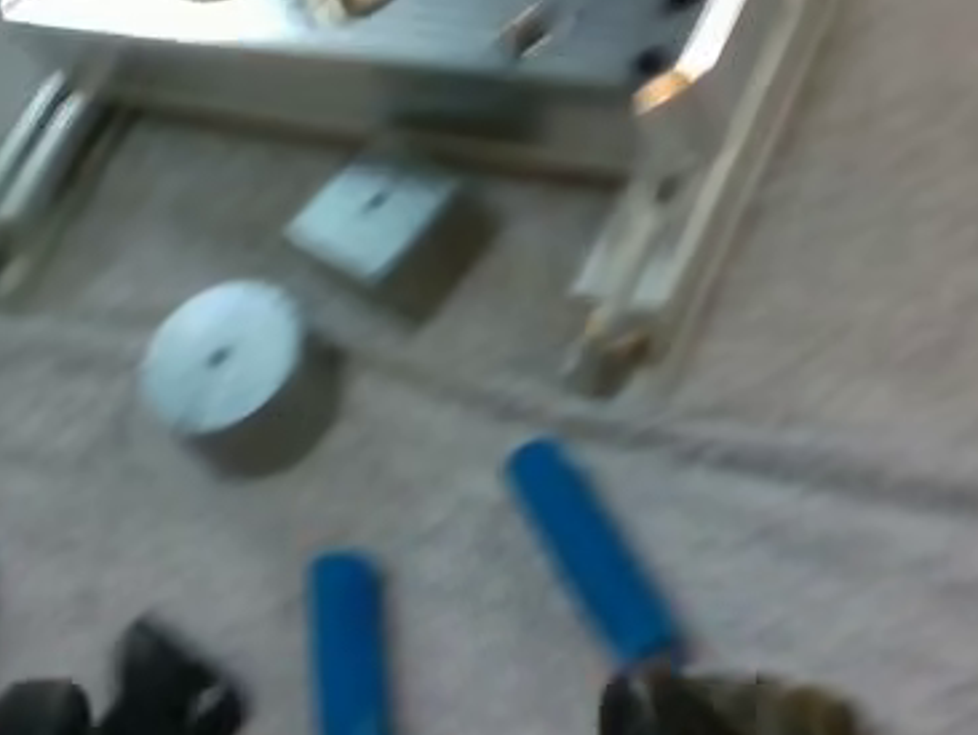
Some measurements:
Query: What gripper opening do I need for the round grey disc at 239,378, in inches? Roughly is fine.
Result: 2 in
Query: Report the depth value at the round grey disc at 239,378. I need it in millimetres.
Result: 450 mm
